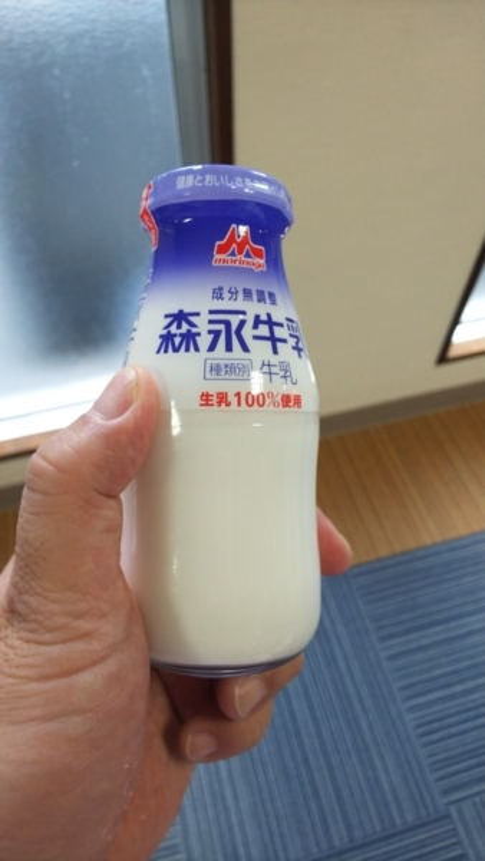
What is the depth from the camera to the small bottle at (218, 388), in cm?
15.5
